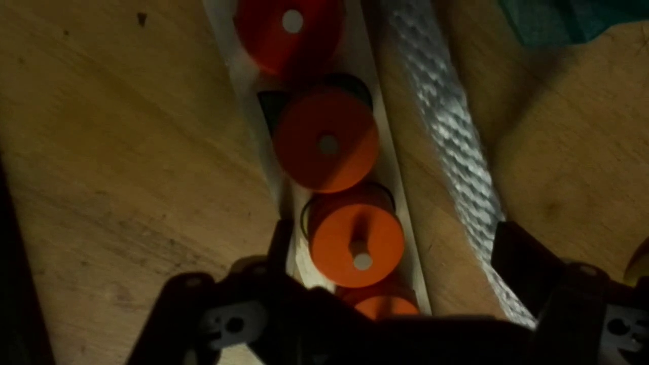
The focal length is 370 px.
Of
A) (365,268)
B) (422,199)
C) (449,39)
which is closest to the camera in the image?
(365,268)

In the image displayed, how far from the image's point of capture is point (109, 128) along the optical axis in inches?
5.88

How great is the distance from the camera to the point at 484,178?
0.520 feet

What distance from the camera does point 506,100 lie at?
16.2 centimetres

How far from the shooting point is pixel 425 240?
0.18 meters

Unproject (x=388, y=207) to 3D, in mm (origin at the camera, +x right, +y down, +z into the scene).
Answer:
(24, 9, 142)

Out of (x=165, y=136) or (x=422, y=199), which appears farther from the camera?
(x=422, y=199)

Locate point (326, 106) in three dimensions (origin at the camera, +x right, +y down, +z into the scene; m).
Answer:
(0.000, -0.026, 0.123)

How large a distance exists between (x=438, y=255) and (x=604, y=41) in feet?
0.38

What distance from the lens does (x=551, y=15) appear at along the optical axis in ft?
0.42

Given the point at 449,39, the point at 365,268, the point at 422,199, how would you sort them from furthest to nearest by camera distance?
the point at 422,199 → the point at 449,39 → the point at 365,268

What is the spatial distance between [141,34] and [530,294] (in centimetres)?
17.1

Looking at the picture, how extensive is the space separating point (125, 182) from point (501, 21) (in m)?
0.17

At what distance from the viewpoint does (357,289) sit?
0.15m

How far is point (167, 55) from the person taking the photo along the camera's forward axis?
0.470ft

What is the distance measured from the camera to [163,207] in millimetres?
162

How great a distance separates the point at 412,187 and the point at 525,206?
0.06 m

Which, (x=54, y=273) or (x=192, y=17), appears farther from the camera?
(x=54, y=273)

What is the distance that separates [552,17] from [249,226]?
5.57 inches

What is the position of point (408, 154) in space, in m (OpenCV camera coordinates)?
(0.037, -0.013, 0.165)

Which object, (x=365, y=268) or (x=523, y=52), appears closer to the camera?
(x=365, y=268)

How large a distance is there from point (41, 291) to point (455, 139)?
194 mm

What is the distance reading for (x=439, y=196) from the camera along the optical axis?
17.3 cm
